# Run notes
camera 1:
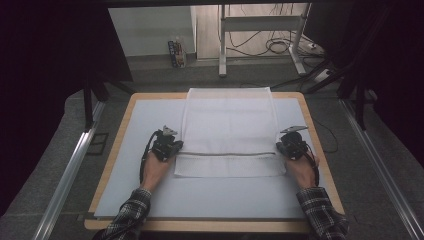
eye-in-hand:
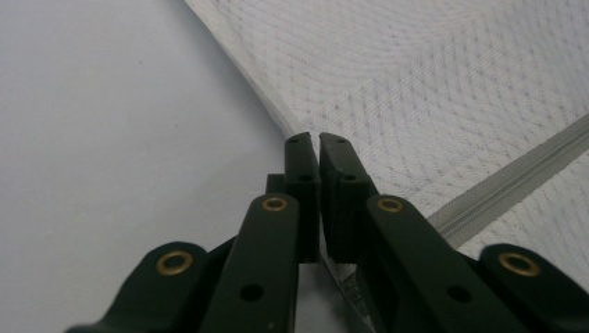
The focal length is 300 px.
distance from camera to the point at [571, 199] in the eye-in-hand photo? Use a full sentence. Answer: The depth at the point at [571, 199] in the eye-in-hand photo is 10.6 centimeters.
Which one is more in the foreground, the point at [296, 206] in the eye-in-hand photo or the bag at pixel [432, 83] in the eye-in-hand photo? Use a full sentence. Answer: Of the point at [296, 206] in the eye-in-hand photo and the bag at pixel [432, 83] in the eye-in-hand photo, nearest the camera position is the point at [296, 206] in the eye-in-hand photo.
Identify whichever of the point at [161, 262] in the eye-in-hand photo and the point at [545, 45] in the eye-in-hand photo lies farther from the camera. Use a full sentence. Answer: Comparing the point at [161, 262] in the eye-in-hand photo with the point at [545, 45] in the eye-in-hand photo, the object at greater depth is the point at [545, 45] in the eye-in-hand photo.
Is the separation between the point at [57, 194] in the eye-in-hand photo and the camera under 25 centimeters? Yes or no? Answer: Yes.
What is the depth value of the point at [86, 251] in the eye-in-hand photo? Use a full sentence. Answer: Looking through the camera, the point at [86, 251] in the eye-in-hand photo is about 10.0 centimeters away.
